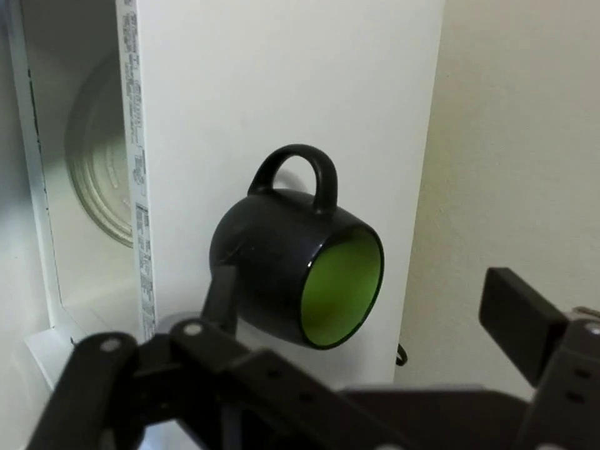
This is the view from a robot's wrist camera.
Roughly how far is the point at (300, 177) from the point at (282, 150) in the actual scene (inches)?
Around 3.1 inches, point to point.

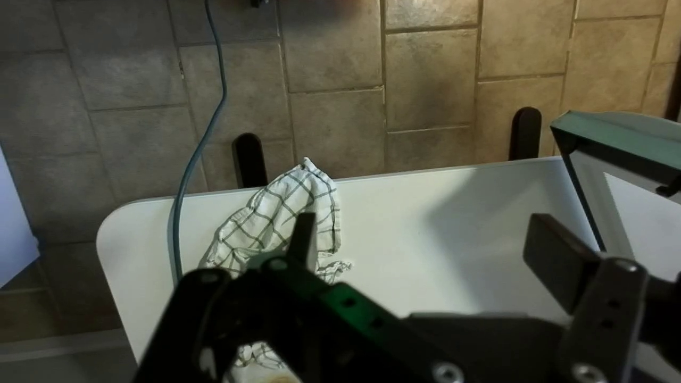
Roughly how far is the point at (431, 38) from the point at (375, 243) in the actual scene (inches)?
Around 34.5 inches, point to point.

